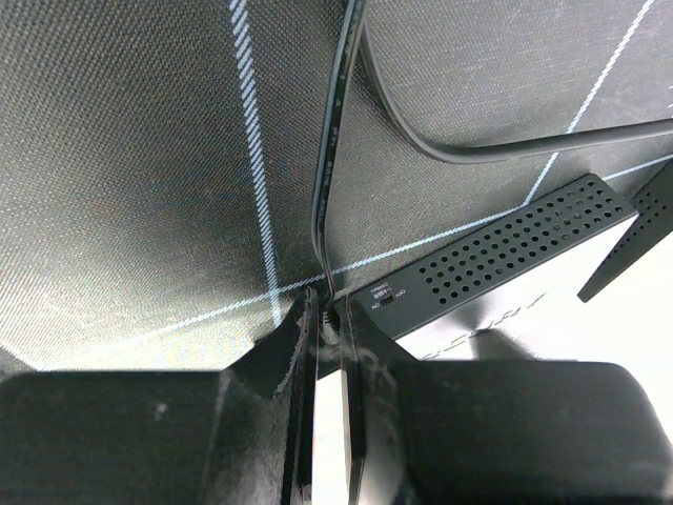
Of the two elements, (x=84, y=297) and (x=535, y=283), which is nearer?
(x=84, y=297)

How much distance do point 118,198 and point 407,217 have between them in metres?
0.086

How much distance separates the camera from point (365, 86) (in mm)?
89

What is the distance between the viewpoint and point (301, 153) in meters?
0.096

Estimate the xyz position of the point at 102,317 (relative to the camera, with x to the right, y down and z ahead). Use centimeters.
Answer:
(-6.4, 1.7, 11.1)

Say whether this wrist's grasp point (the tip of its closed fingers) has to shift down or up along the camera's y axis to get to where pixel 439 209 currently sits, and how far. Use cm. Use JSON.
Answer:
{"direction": "up", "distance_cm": 3.4}

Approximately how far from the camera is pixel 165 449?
3.0 cm

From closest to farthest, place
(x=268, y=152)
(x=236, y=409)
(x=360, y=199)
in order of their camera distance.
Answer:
(x=236, y=409), (x=268, y=152), (x=360, y=199)

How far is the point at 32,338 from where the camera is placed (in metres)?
0.106

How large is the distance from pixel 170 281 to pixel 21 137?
5.2 cm

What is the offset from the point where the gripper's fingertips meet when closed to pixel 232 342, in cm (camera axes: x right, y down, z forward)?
(-3.5, 1.4, 0.3)

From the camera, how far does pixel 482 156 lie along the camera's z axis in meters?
0.122

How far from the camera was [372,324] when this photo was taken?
0.112 metres

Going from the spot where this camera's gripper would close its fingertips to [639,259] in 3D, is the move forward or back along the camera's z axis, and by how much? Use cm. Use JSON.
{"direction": "forward", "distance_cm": 7.4}

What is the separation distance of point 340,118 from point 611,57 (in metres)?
0.089

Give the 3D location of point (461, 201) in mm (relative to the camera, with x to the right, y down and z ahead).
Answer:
(43, -19, 144)

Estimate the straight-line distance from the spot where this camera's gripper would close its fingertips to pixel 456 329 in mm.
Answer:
61

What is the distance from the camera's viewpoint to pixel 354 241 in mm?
135

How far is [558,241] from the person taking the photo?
0.160 metres

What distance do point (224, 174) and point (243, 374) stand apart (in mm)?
43

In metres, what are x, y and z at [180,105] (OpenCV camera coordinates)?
(-0.029, -0.027, 0.075)

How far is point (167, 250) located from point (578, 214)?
153 mm

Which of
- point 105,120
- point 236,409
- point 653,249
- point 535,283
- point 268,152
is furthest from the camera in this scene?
point 653,249

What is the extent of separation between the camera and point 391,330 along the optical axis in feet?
0.495

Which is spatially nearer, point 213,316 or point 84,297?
point 84,297

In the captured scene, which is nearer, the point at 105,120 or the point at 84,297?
the point at 105,120

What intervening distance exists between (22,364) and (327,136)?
10.4 centimetres
